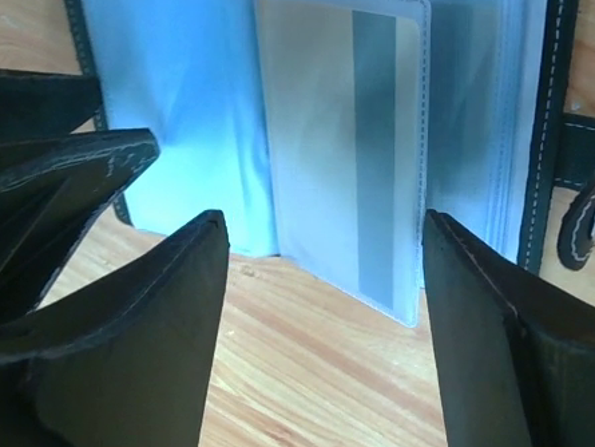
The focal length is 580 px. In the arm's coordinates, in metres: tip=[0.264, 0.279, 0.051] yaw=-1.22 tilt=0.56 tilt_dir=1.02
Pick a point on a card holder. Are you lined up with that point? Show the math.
Card holder: at (235, 42)
Spot straight below the gripper: (325, 190)
Error right in the image: about -0.031 m
Error up in the image: about 0.038 m
Image right, in the arm's axes = (cos(yaw), sin(yaw)) = (cos(-1.22), sin(-1.22)) = (0.344, -0.939)
Image up, in the arm's axes = (-sin(yaw), cos(yaw)) = (0.939, 0.344)
Move = error right * image right + error up * image up = -0.031 * (0.344, -0.939) + 0.038 * (0.939, 0.344) = (0.025, 0.042) m
Target = tip + move = (0.264, 0.279) + (0.025, 0.042) = (0.289, 0.321) m
Distance to move = sqrt(0.025^2 + 0.042^2) = 0.049 m
Lined up (within 0.02 m)? 0.049 >= 0.02, so no
